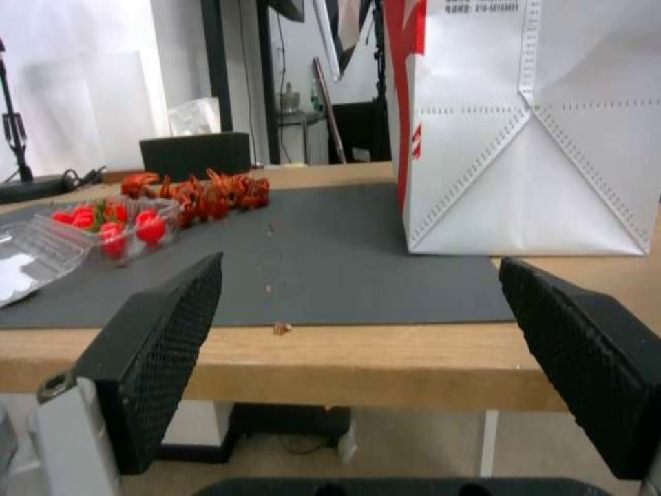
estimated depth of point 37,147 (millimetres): 904
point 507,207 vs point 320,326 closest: point 320,326
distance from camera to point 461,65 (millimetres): 263
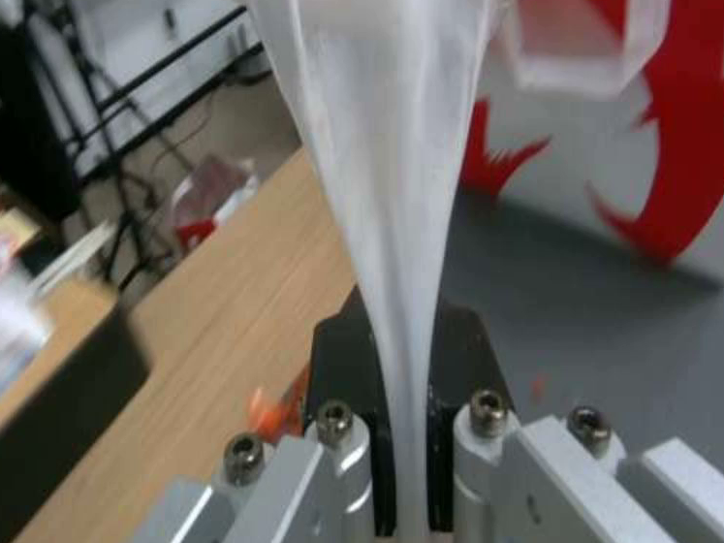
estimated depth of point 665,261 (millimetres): 432
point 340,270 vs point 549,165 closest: point 549,165
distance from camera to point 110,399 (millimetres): 467
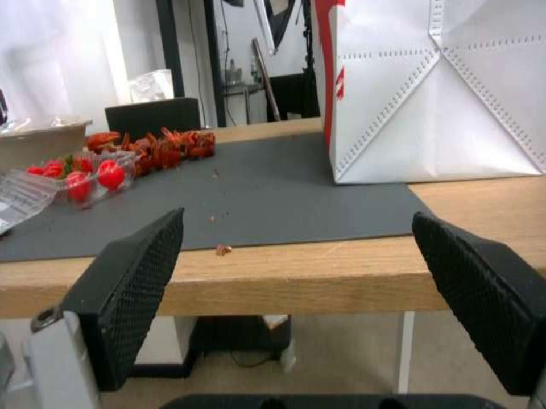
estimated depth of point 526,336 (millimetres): 67
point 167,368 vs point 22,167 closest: point 22,167
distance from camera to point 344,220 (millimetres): 216
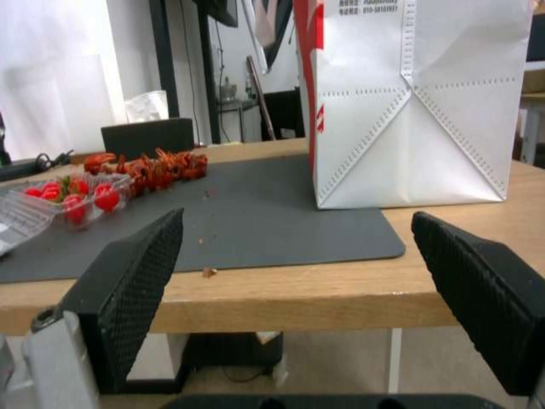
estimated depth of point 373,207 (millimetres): 297
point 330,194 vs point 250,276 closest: point 250,276
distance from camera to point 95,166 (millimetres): 492
